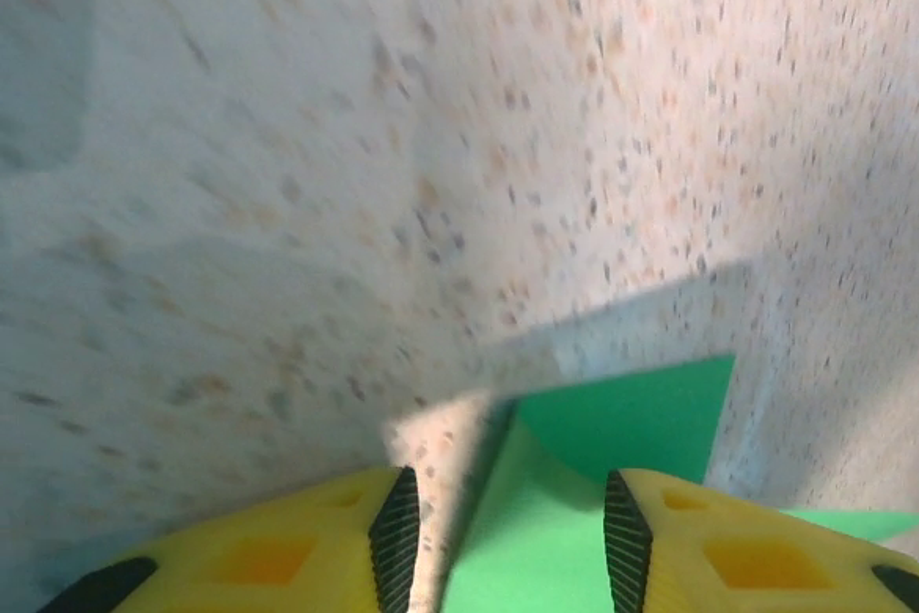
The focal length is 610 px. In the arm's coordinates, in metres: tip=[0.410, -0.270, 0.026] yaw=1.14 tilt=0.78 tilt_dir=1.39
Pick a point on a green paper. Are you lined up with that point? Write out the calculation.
Green paper: at (629, 423)
Spot straight below the gripper: (453, 458)
Error right in the picture ≈ 0.049 m
Error up in the picture ≈ -0.013 m (measured parallel to the ground, though from here the point appears above the landing spot)
Picture right, in the arm's axes = (cos(yaw), sin(yaw)) = (cos(1.14), sin(1.14)) = (0.418, 0.909)
Picture up, in the arm's axes = (-sin(yaw), cos(yaw)) = (-0.909, 0.418)
Move = error right · picture right + error up · picture up = 0.049 · (0.418, 0.909) + (-0.013) · (-0.909, 0.418) = (0.032, 0.039) m
New position = tip + move = (0.410, -0.270) + (0.032, 0.039) = (0.442, -0.231) m
Length of the move = √(0.032² + 0.039²) = 0.050 m
Lined up (within 0.02 m)? 0.050 ≥ 0.02, so no
